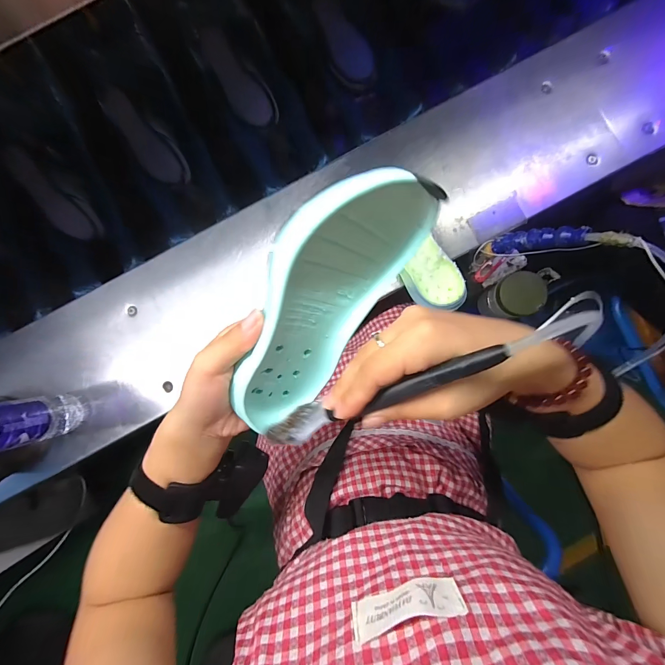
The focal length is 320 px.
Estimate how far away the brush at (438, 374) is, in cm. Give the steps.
Edges: (272, 442), (602, 310)
Physical span across the view: about 21.5 cm
Apparent span = sqrt((602 - 272)^2 + (442 - 310)^2) = 355 px
Distance from the camera = focal length * physical span / apparent span = 320 * 21.5 / 355 = 19.4 cm
